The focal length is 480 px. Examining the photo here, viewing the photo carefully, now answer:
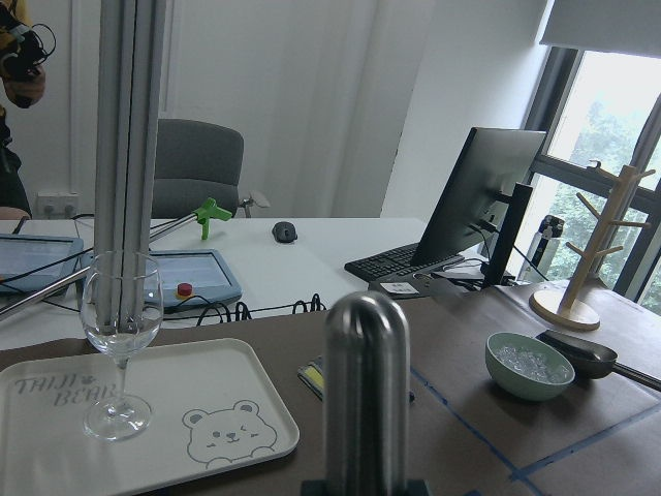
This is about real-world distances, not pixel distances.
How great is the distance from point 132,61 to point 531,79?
2.67 meters

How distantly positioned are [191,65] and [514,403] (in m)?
2.24

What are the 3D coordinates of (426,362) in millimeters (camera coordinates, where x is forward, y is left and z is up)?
(780, -154, -181)

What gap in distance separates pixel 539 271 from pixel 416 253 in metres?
0.46

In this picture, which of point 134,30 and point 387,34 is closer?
point 134,30

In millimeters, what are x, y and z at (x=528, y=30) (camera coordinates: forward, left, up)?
(2532, -1042, 1164)

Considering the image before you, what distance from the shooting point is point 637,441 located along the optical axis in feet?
2.28

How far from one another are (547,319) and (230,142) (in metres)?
1.57

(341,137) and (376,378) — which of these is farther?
(341,137)

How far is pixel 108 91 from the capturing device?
52.2 centimetres

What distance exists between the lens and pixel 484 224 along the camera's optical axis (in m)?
1.24

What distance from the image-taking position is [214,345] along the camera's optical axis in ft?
2.28

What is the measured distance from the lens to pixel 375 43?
2434mm

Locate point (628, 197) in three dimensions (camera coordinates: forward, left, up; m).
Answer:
(1.192, -0.740, 0.132)

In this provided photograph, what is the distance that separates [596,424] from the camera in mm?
717

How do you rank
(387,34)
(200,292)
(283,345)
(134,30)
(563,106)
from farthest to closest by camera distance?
(563,106)
(387,34)
(200,292)
(283,345)
(134,30)

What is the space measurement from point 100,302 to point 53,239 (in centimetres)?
74.5

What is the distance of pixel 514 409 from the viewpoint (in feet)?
2.33

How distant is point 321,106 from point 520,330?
2059 millimetres

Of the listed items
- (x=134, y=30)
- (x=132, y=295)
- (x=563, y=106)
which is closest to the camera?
(x=132, y=295)

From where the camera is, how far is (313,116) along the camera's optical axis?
2.79 metres

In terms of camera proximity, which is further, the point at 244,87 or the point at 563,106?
the point at 563,106

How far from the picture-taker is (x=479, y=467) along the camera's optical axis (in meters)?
0.59
